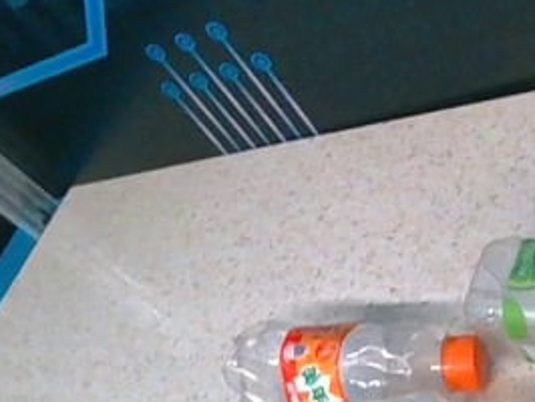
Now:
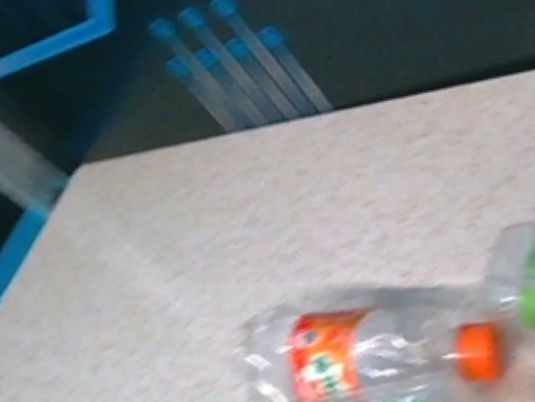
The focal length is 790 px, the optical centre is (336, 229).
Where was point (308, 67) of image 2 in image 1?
[296, 91]
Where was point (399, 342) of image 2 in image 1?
[386, 354]
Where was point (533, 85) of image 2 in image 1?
[515, 109]
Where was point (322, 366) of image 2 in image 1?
[311, 378]
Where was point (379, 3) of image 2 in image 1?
[366, 29]
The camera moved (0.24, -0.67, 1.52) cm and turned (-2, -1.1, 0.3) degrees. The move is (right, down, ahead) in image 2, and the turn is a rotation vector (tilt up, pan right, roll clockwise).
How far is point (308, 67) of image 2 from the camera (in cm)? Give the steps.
Match in image 1: (296, 91)
Lens distortion: small
With the camera's turn undone = (296, 91) rotated by (2, 1.1, -0.3) degrees = (310, 63)
Disparity in y = 63 - 67 = -4 px, too small to triangulate
Depth by eye: about 63.3 cm
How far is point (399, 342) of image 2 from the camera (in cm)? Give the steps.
Match in image 1: (386, 354)
Lens distortion: small
With the camera's turn undone = (386, 354) rotated by (2, 1.1, -0.3) degrees = (402, 326)
Disparity in y = 326 - 342 = -16 px
Pixels from centre = 326 - 229 = 97 px
Depth = (focal length * move down - pixels from centre * move ahead) / disparity = (790 * (-0.67) - 97 * 1.52) / (-16) = (-529.3 - 147.44) / (-16) = -676.74 / (-16) = 42.3 cm
